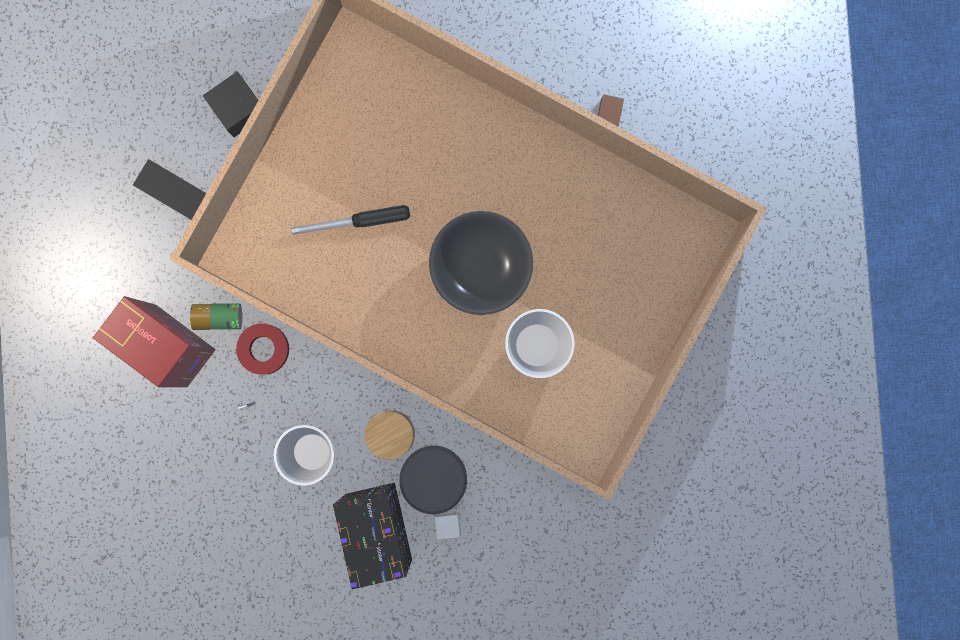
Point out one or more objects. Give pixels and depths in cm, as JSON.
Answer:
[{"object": "cup", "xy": [303, 455], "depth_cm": 180.9}, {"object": "box", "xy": [154, 343], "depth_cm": 164.8}]

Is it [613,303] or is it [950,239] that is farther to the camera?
[950,239]

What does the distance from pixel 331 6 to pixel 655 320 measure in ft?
1.87

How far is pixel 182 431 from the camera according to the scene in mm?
1813

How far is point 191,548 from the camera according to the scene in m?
1.81

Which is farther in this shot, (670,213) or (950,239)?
(950,239)

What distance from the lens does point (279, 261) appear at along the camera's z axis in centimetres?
182.2

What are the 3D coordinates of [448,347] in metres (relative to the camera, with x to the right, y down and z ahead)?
(-0.040, 0.035, 1.818)

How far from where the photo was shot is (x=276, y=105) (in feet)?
5.83

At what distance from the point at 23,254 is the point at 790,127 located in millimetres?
1000

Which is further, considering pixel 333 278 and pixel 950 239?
pixel 950 239

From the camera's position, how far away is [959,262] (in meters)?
2.67

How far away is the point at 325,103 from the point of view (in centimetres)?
183.2

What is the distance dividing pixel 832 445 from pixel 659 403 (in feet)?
0.89

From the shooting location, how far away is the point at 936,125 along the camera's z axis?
2.68 m

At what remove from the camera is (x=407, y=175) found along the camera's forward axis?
71.98 inches

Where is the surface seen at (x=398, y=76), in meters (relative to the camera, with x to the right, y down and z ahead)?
(-0.105, -0.314, 1.834)

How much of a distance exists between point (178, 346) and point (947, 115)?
1.66m
